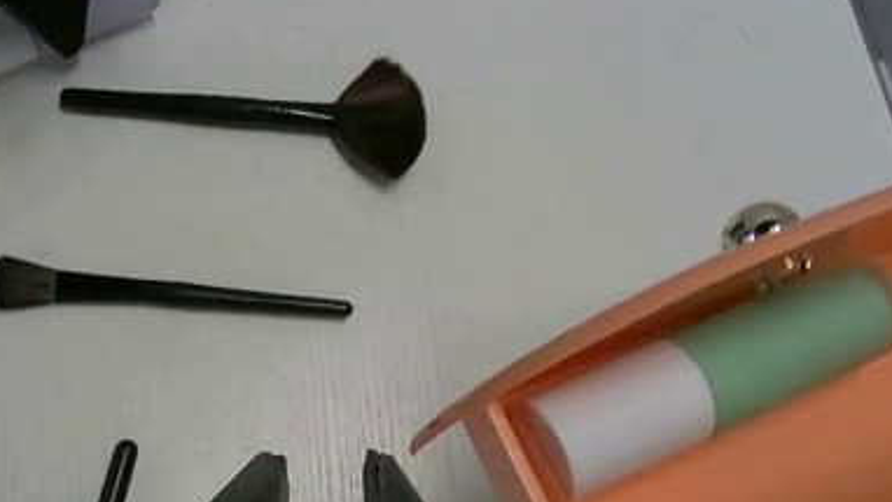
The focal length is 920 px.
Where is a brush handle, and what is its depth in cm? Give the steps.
Pixel: (115, 103)
Endpoints: (61, 100), (333, 118)
Apparent size = sqrt((333 - 61)^2 + (118 - 100)^2) = 273 px
Actual size ≈ 13.9 cm
Distance = focal length * actual size / apparent size = 920 * 13.9 / 273 = 46.8 cm
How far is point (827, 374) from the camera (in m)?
0.254
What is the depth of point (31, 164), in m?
0.455
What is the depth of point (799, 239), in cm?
20.6
